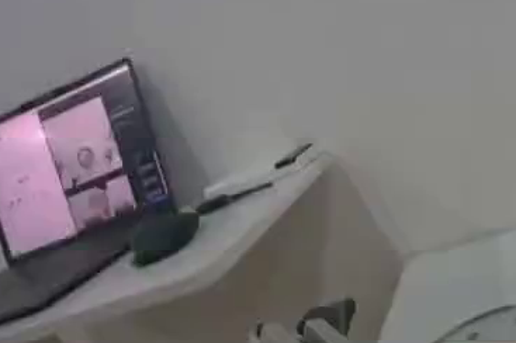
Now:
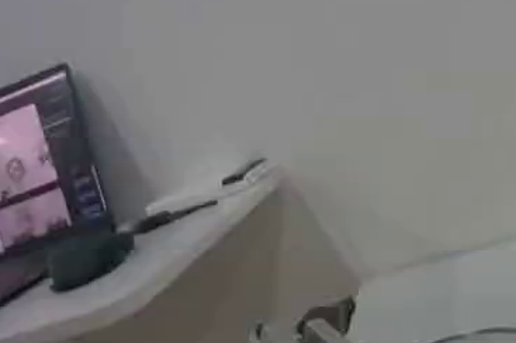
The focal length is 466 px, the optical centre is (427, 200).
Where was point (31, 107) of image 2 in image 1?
[98, 99]
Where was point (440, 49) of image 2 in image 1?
[482, 32]
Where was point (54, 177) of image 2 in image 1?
[119, 164]
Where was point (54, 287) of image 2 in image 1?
[135, 262]
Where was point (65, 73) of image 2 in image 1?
[128, 67]
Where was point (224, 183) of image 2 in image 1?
[277, 166]
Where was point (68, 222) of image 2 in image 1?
[133, 206]
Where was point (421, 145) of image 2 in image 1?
[463, 126]
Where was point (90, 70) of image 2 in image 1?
[150, 63]
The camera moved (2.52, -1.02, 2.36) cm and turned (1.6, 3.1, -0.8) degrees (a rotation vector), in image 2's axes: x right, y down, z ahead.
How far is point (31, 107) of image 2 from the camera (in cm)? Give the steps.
Match in image 1: (98, 99)
Lens distortion: small
Corrected for the turn = (98, 99) rotated by (-1.6, -3.1, 0.8) degrees = (62, 104)
Shift in x = 62 - 31 = 31 px
Pixels from centre = 62 - 427 = -365 px
Depth = (focal length · move right - pixels from centre · move ahead) / shift = (466 · 2.52 - (-365) · 2.36) / 31 = (1174.32 - (-861.4)) / 31 = 2035.72 / 31 = 65.7 cm
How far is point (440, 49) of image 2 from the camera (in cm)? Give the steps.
Match in image 1: (482, 32)
Lens distortion: small
Corrected for the turn = (482, 32) rotated by (-1.6, -3.1, 0.8) degrees = (458, 48)
Shift in x = 458 - 440 = 18 px
Pixels from centre = 458 - 427 = 31 px
Depth = (focal length · move right - pixels from centre · move ahead) / shift = (466 · 2.52 - 31 · 2.36) / 18 = (1174.32 - 73.16) / 18 = 1101.16 / 18 = 61.2 cm
